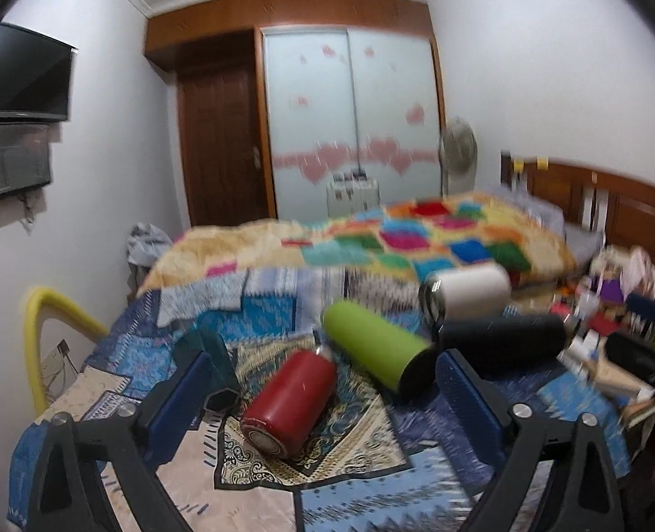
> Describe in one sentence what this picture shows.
A gripper reaches over a bed with a patchwork cover, on which several coloured flasks and a dark teal cup are lying, in a bedroom with a wardrobe behind.
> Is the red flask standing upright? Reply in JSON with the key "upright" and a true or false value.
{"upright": false}
> Please determine whether the surface at (x=382, y=72) is closer to the camera than the white flask at (x=472, y=292). True or false?
False.
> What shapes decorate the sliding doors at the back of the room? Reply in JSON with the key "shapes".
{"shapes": "hearts"}
> So how far away from us is the black flask at (x=501, y=341) in this picture? A rough figure will do.
Approximately 0.27 m.
> Of the two, the patchwork blue cloth at (x=348, y=506) and the red flask at (x=291, y=402), which is closest to the camera?
The patchwork blue cloth, it seems.
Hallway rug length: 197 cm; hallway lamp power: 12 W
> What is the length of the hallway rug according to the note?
197 cm
